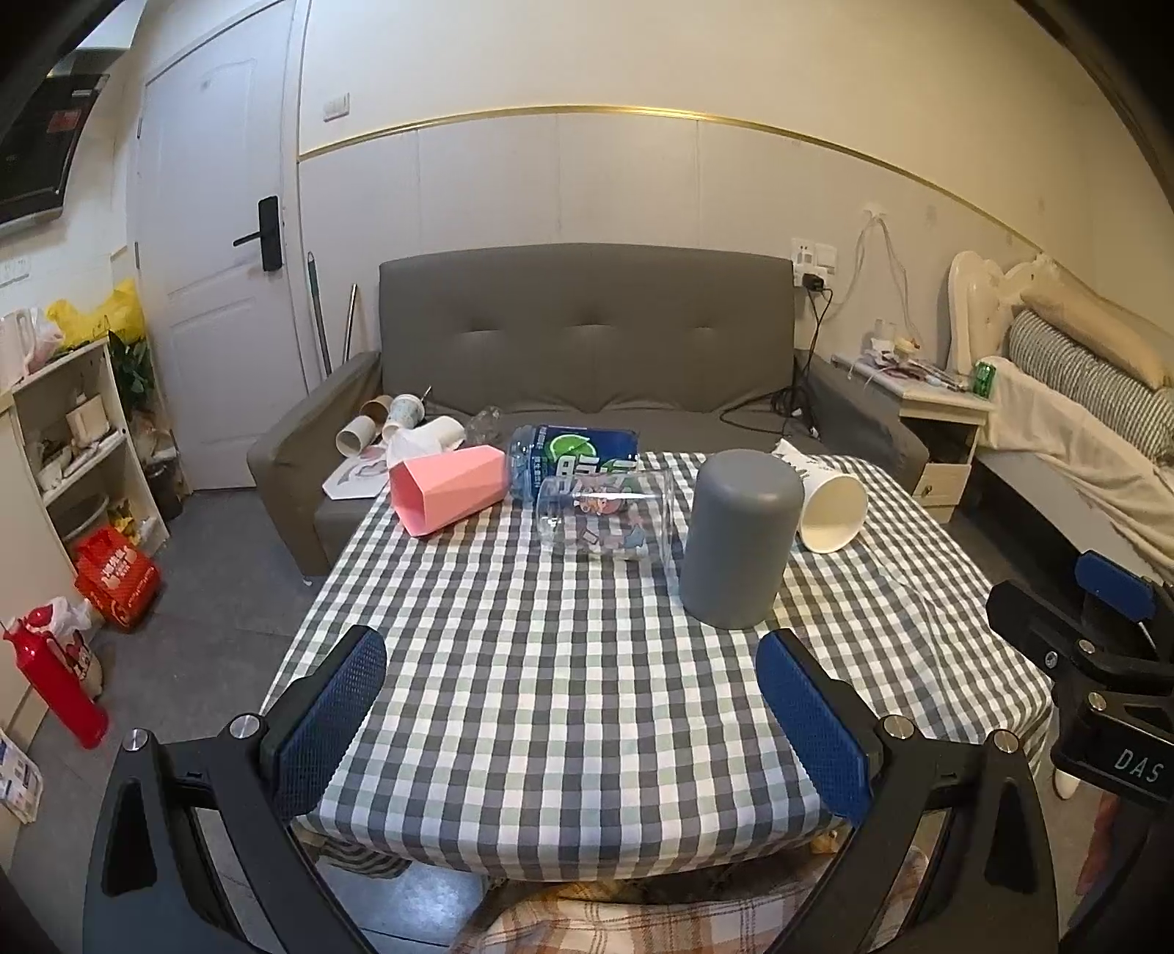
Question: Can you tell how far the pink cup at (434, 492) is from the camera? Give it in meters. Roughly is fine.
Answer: 0.33 m

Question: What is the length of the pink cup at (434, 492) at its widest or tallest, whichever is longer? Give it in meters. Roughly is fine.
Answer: 0.10 m

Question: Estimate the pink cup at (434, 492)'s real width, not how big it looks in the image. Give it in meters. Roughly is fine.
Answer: 0.06 m

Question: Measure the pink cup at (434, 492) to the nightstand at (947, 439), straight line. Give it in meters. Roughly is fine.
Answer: 1.58 m

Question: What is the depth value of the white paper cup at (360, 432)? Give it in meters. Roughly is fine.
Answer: 0.96 m

